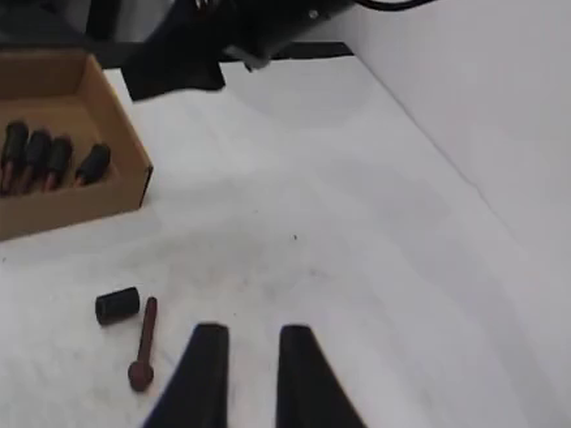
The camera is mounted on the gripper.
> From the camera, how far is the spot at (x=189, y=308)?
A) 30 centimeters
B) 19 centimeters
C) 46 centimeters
C)
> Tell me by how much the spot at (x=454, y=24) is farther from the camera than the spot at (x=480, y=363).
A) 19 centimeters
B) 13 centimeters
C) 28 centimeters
A)
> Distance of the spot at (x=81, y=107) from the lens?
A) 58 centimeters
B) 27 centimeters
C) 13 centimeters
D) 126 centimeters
A)
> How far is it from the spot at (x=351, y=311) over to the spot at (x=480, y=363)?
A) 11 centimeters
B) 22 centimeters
A)
